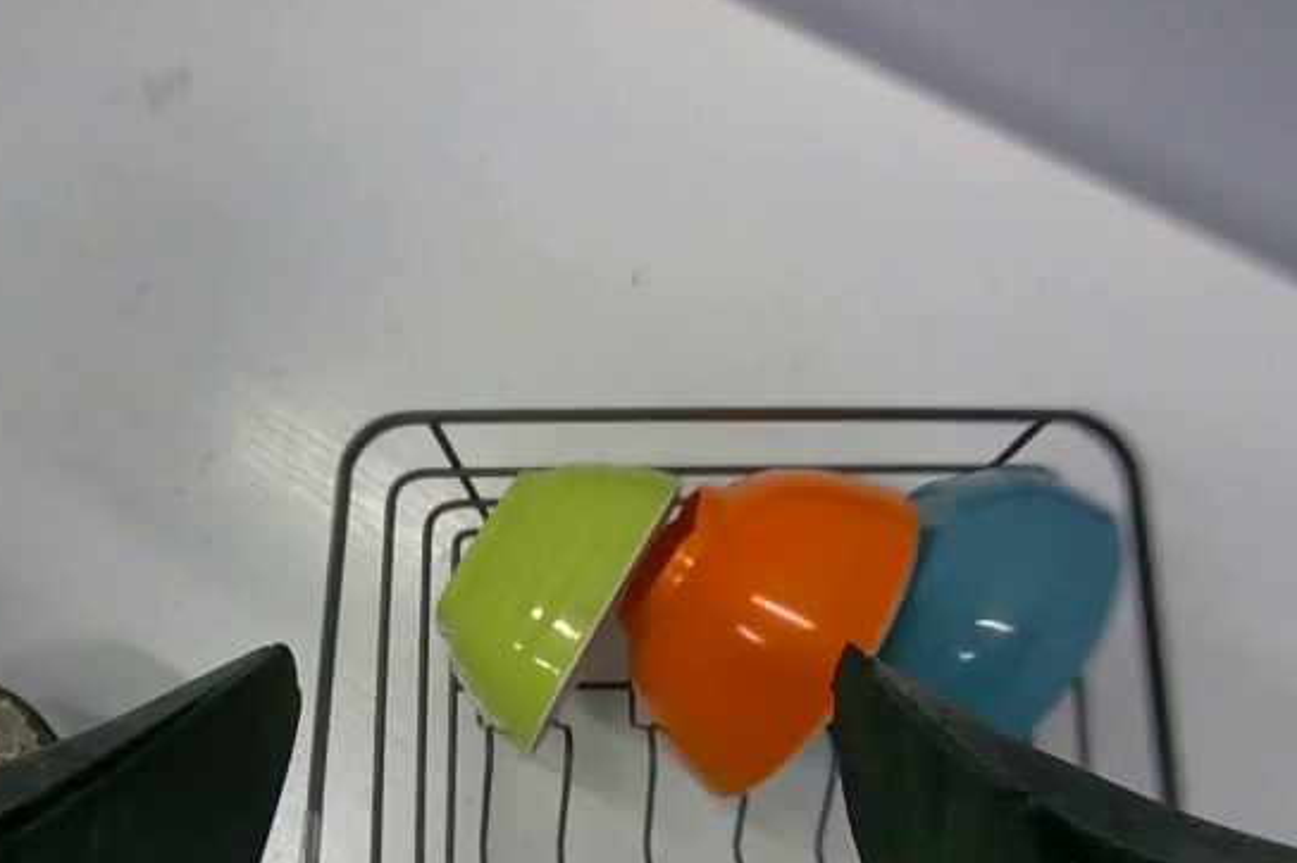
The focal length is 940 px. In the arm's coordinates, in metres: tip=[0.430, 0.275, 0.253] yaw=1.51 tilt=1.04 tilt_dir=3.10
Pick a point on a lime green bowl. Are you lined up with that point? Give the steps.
Lime green bowl: pixel (523, 604)
Going straight down, the gripper lands at: (612, 699)
Gap right in the picture: about -0.022 m
Gap up in the picture: about 0.025 m
Picture right, in the arm's axes = (cos(yaw), sin(yaw)) = (cos(1.51), sin(1.51)) = (0.061, 0.998)
Picture up, in the arm's axes = (-sin(yaw), cos(yaw)) = (-0.998, 0.061)
Move = gap right * picture right + gap up * picture up = -0.022 * (0.061, 0.998) + 0.025 * (-0.998, 0.061) = (-0.026, -0.020) m
New position = tip + move = (0.430, 0.275) + (-0.026, -0.020) = (0.404, 0.255) m
Length of the move = sqrt((-0.026)^2 + (-0.020)^2) = 0.033 m
Lined up (within 0.02 m)? 0.033 >= 0.02, so no
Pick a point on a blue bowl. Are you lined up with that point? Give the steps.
Blue bowl: pixel (1000, 621)
Going straight down, the gripper lands at: (612, 699)
Gap right in the picture: about 0.112 m
Gap up in the picture: about 0.019 m
Picture right, in the arm's axes = (cos(yaw), sin(yaw)) = (cos(1.51), sin(1.51)) = (0.061, 0.998)
Picture up, in the arm's axes = (-sin(yaw), cos(yaw)) = (-0.998, 0.061)
Move = gap right * picture right + gap up * picture up = 0.112 * (0.061, 0.998) + 0.019 * (-0.998, 0.061) = (-0.012, 0.113) m
New position = tip + move = (0.430, 0.275) + (-0.012, 0.113) = (0.418, 0.388) m
Length of the move = sqrt((-0.012)^2 + 0.113^2) = 0.114 m
Lined up (within 0.02 m)? 0.114 >= 0.02, so no
